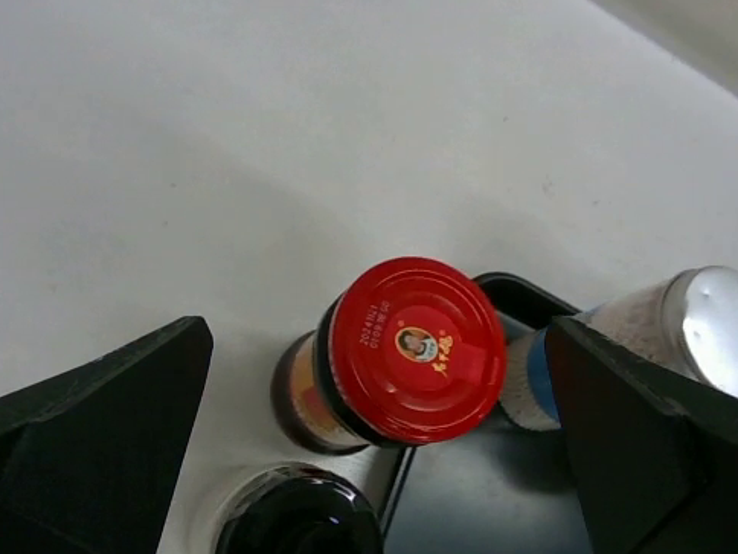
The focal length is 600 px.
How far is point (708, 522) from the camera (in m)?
0.074
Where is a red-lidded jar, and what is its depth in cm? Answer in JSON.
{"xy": [400, 363], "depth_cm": 20.2}
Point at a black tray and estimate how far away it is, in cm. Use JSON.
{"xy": [485, 539], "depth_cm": 33.1}
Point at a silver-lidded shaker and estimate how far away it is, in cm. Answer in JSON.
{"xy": [705, 324], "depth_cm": 23.9}
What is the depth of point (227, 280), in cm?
32.7
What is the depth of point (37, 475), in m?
0.079
